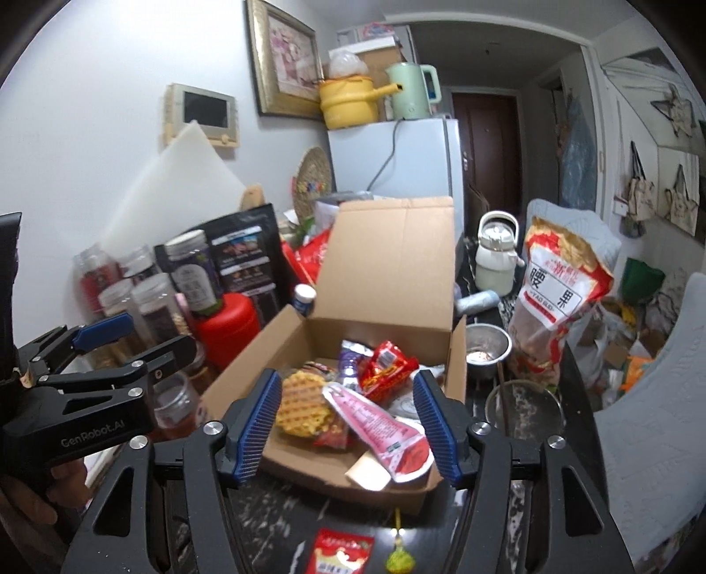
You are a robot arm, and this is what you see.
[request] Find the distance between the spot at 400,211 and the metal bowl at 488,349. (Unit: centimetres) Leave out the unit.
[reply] 29.2
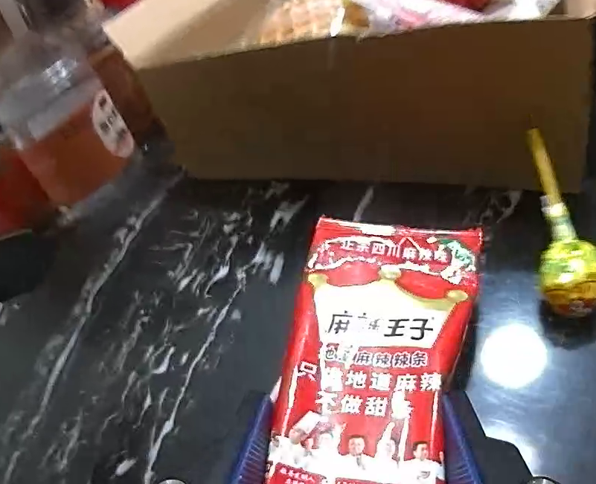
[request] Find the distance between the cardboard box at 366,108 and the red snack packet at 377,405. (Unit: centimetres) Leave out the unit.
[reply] 13.3
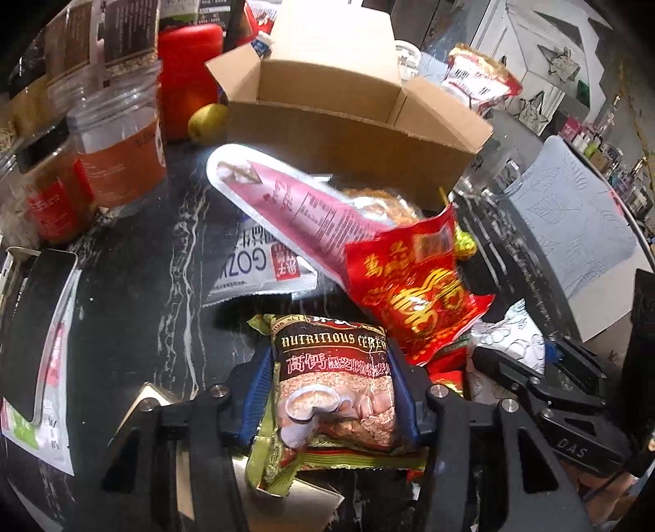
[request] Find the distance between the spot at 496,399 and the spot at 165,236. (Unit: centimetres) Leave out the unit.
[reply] 26.2
